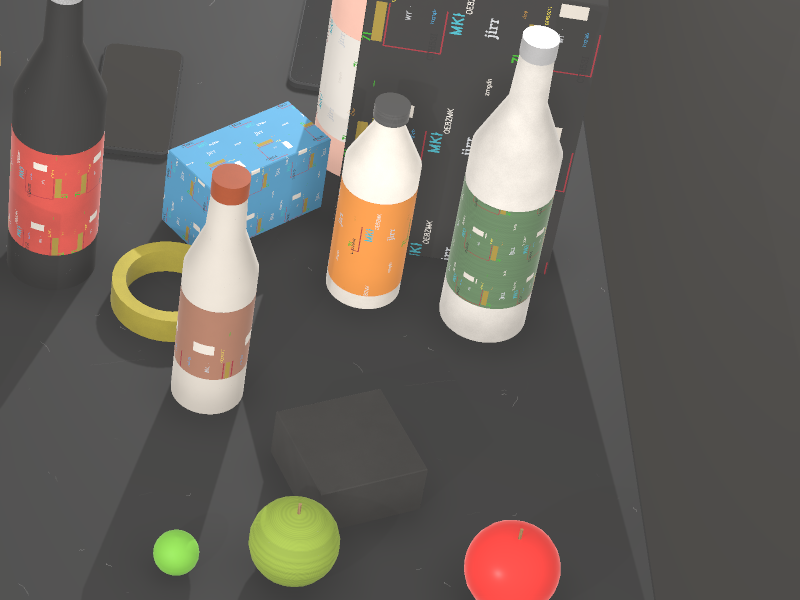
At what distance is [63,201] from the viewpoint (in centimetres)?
207.2

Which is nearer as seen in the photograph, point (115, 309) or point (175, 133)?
point (115, 309)

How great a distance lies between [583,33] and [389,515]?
424 mm

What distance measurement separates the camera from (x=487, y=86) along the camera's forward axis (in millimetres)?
2100

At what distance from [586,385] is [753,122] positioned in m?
0.59

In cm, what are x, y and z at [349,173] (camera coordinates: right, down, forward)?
(-4.2, -10.5, 209.0)

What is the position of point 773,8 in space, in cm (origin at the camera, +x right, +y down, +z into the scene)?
(38.4, -29.9, 258.3)

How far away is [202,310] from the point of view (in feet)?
6.50

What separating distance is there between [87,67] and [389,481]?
1.344 ft

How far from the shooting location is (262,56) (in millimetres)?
2413

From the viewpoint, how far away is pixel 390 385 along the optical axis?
2.11m

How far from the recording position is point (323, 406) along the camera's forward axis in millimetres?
2014

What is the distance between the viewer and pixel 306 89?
2.38m

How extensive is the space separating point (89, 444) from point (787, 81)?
87.2 centimetres

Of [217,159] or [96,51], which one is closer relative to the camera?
[217,159]

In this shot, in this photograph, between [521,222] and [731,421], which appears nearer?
[521,222]

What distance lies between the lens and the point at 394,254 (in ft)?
7.02
